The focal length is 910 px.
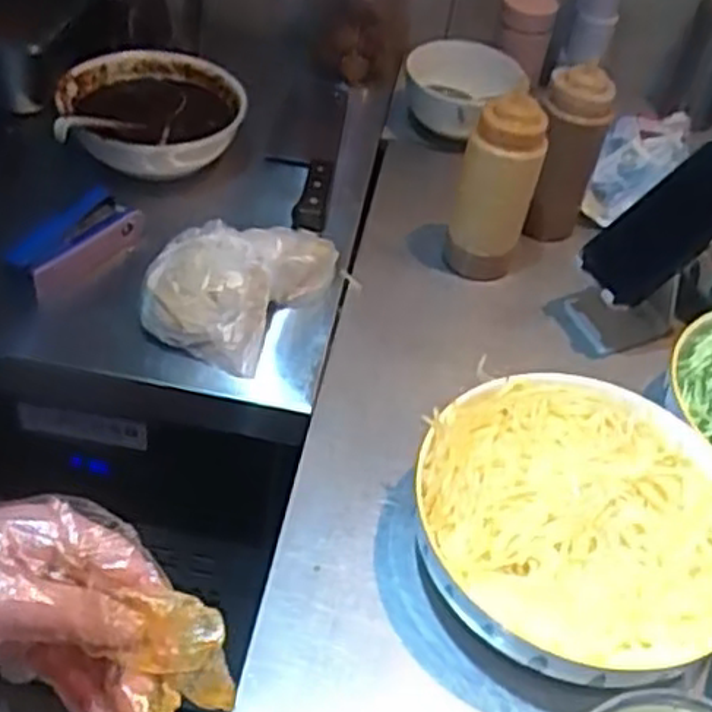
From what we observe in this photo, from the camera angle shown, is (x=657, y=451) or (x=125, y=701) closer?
(x=125, y=701)

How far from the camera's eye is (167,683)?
369 mm

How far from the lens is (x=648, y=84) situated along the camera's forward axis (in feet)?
3.959

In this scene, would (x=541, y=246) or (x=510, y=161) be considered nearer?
(x=510, y=161)

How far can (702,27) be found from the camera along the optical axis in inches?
43.24

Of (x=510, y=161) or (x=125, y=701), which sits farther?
(x=510, y=161)

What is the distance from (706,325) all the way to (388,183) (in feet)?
1.260

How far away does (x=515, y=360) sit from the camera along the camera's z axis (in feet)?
2.606

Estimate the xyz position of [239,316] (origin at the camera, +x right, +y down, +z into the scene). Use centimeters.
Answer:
(-9.3, -3.1, 72.0)

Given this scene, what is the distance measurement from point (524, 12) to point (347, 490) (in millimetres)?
658

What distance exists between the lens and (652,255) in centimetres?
77.6

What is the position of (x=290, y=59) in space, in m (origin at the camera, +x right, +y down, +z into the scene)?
(-0.081, -0.367, 1.125)

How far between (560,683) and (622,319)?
0.397m

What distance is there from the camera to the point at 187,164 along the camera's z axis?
2.981 feet

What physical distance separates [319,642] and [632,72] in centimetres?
90.3

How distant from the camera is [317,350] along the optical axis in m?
0.761

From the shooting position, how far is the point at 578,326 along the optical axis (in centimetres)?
84.0

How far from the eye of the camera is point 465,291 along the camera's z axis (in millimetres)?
871

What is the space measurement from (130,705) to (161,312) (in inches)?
15.68

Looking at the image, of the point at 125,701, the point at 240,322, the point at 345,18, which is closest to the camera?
the point at 125,701

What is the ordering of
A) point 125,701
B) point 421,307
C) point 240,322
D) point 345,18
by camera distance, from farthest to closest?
point 345,18 → point 421,307 → point 240,322 → point 125,701

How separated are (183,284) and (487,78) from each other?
511 millimetres

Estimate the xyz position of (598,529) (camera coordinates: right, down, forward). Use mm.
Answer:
(157, 112, 584)
